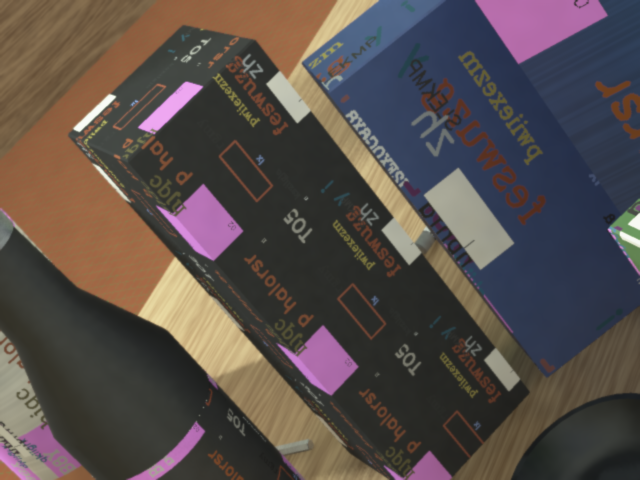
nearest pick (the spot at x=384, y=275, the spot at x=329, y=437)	the spot at x=384, y=275
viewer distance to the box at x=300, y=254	61.0 centimetres
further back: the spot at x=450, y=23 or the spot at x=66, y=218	the spot at x=66, y=218
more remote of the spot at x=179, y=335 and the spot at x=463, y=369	the spot at x=179, y=335
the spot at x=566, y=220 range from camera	64.9 centimetres
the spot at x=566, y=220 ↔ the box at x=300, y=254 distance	11.8 centimetres
